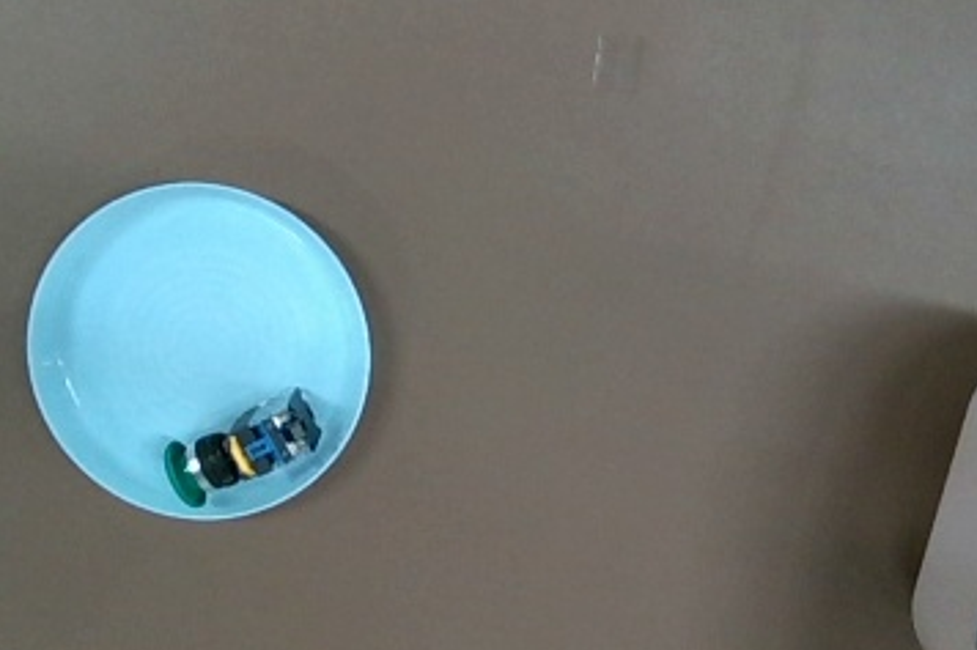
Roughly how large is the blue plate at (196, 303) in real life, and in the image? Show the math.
Actual size ≈ 18.6 cm
Edges: (28, 352), (369, 352)
Size in pixels = 369 - 28 = 341 px
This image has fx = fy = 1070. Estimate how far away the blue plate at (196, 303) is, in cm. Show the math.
Depth = focal length · actual size / size in pixels = 1070 · 18.6 / 341 = 58.4 cm
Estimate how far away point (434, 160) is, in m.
0.573
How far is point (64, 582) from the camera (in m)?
0.611
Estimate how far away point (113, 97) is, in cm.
57.1
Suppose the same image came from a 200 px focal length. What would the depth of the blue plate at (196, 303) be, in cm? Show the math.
Depth = focal length · actual size / size in pixels = 200 · 18.6 / 341 = 10.9 cm
